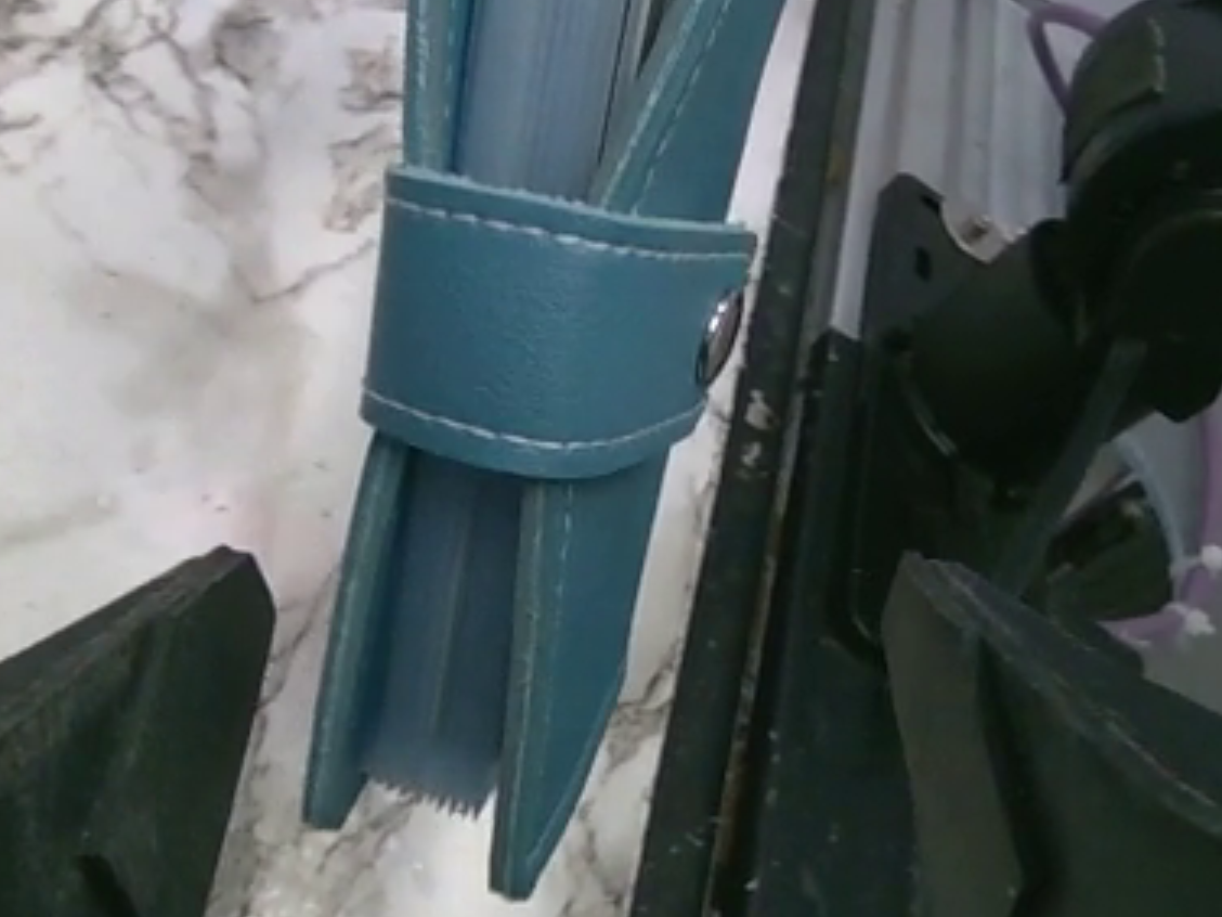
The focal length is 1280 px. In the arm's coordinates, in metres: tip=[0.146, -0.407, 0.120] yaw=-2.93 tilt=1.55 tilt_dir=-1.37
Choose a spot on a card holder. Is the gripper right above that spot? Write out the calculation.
Card holder: at (547, 326)
Going straight down, the gripper lands at: (273, 866)
Gap right in the image ≈ -0.029 m, ignoring height (the point only appears right of the landing spot because of the viewpoint)
Gap up in the image ≈ -0.010 m, ignoring height (the point only appears above the landing spot because of the viewpoint)
Image right, in the arm's axes = (cos(yaw), sin(yaw)) = (cos(-2.93), sin(-2.93)) = (-0.978, -0.210)
Image up, in the arm's axes = (-sin(yaw), cos(yaw)) = (0.210, -0.978)
Move = gap right * image right + gap up * image up = -0.029 * (-0.978, -0.210) + (-0.010) * (0.210, -0.978) = (0.026, 0.016) m
Target = tip + move = (0.146, -0.407) + (0.026, 0.016) = (0.172, -0.391) m
Distance to move = sqrt(0.026^2 + 0.016^2) = 0.031 m
Lined up (within 0.02 m)? 0.031 >= 0.02, so no
